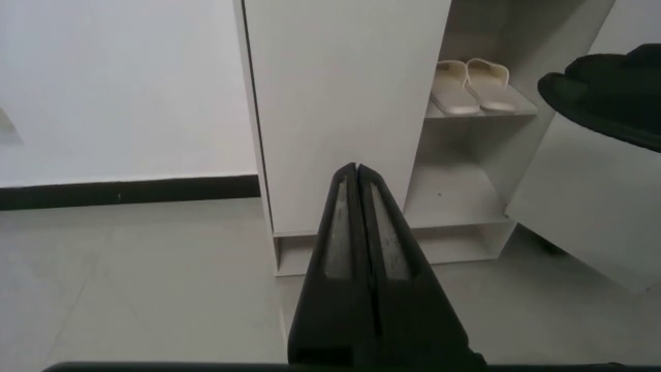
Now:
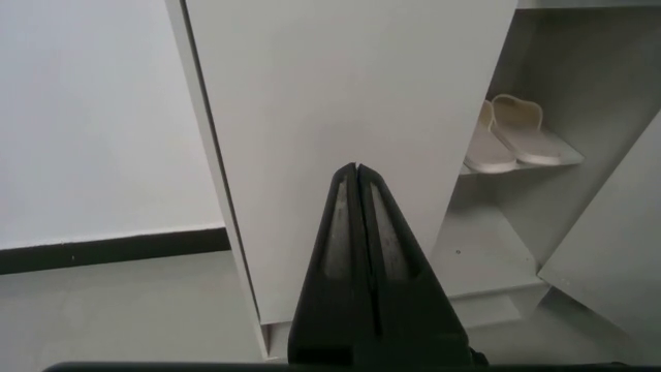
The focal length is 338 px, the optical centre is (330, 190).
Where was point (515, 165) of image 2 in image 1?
[479, 110]
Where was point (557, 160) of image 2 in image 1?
[512, 107]
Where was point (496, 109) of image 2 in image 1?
[470, 70]
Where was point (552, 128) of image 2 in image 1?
[516, 86]
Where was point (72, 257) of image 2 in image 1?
[119, 195]
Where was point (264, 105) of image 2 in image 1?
[283, 41]
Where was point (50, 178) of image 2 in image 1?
[108, 123]
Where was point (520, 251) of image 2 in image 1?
[492, 196]
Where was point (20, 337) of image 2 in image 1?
[81, 251]
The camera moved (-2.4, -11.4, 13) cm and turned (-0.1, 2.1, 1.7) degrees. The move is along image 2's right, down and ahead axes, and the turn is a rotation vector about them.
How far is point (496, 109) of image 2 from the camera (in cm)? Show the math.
Match in image 1: (470, 70)
Lens distortion: small
With the camera's turn undone = (470, 70) rotated by (0.1, -2.1, -1.7) degrees = (452, 67)
Shift in x = 452 − 496 = -44 px
Pixels from centre = 452 − 330 = 122 px
Depth = (focal length × move right − pixels from centre × move ahead) ÷ shift = (338 × (-2.4) − 122 × 13) ÷ (-44) = (-811.2 − 1586) ÷ (-44) = -2397.2 ÷ (-44) = 54.5 cm
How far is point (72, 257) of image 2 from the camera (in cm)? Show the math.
Match in image 1: (119, 195)
Lens distortion: small
With the camera's turn undone = (119, 195) rotated by (0.1, -2.1, -1.7) degrees = (102, 201)
Shift in y = 201 − 257 = -56 px
Pixels from centre = 201 − 190 = 11 px
Depth = (focal length × move down − pixels from centre × move ahead) ÷ shift = (338 × (-11.4) − 11 × 13) ÷ (-56) = (-3853.2 − 143) ÷ (-56) = -3996.2 ÷ (-56) = 71.4 cm
